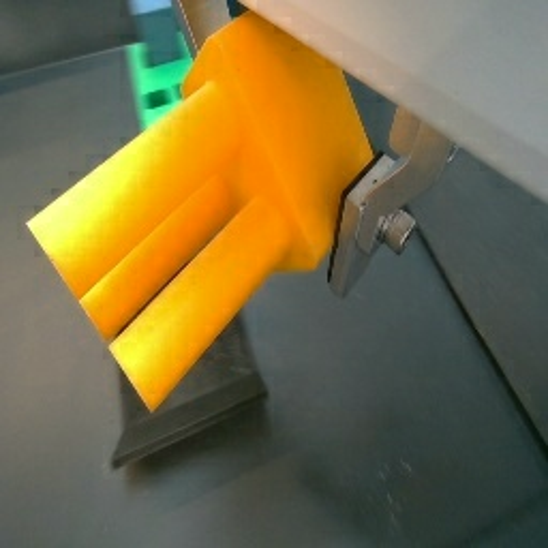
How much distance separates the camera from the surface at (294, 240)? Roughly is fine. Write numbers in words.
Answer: thirteen centimetres
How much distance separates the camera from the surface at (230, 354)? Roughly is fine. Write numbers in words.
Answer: thirty-one centimetres
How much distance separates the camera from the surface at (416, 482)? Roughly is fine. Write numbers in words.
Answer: twenty-six centimetres
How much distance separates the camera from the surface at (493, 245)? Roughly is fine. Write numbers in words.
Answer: thirty-one centimetres
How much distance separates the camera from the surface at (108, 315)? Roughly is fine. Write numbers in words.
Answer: eleven centimetres
